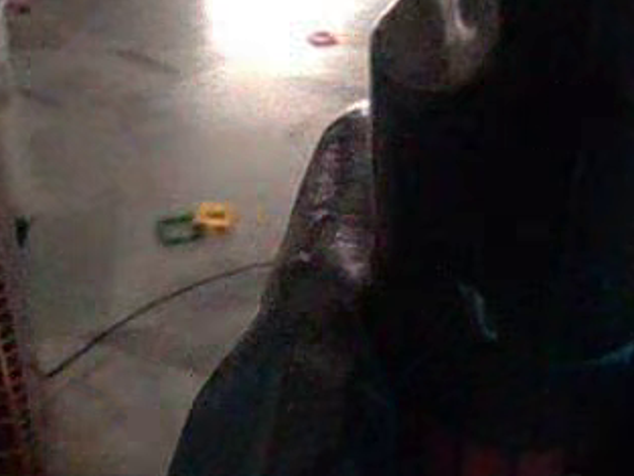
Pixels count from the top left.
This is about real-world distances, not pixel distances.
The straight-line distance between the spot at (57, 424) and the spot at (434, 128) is 1152 mm.
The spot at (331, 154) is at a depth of 88 mm.
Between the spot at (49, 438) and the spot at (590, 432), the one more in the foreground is the spot at (590, 432).
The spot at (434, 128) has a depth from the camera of 56 mm.
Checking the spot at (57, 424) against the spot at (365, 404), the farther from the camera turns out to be the spot at (57, 424).
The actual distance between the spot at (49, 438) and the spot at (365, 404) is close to 1092 mm.
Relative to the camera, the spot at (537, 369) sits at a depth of 62 mm.
